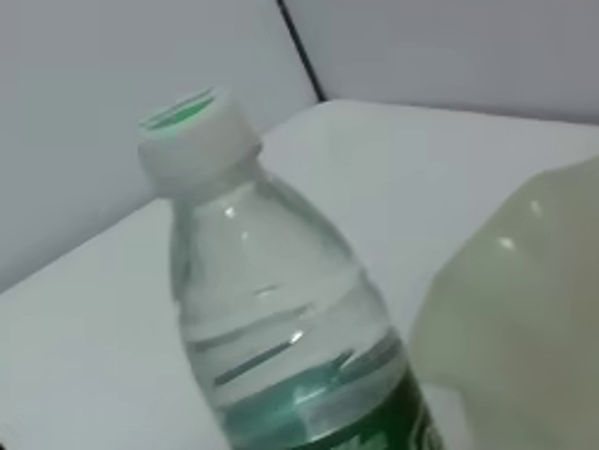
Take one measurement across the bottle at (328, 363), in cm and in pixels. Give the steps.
Physical span ≈ 5.7 cm
Edge pixels: (218, 418), (394, 331)
Apparent span = sqrt((394 - 218)^2 + (418 - 331)^2) = 196 px
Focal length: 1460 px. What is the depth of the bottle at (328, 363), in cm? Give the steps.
Depth = focal length * physical span / apparent span = 1460 * 5.7 / 196 = 42.5 cm
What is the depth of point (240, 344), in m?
0.41
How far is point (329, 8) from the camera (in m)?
0.92
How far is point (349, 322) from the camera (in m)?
0.41
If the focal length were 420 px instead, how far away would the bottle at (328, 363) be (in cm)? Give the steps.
Depth = focal length * physical span / apparent span = 420 * 5.7 / 196 = 12.2 cm
